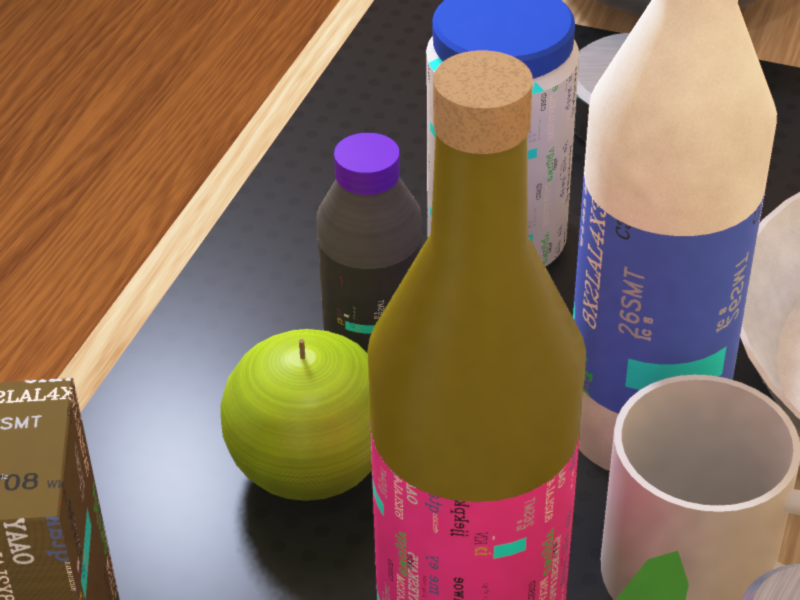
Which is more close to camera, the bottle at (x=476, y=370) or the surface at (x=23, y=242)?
bottle at (x=476, y=370)
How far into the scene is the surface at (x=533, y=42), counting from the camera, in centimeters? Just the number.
79.8
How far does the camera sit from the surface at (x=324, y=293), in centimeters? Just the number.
81.4
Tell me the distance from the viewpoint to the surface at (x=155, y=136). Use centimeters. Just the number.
209.4
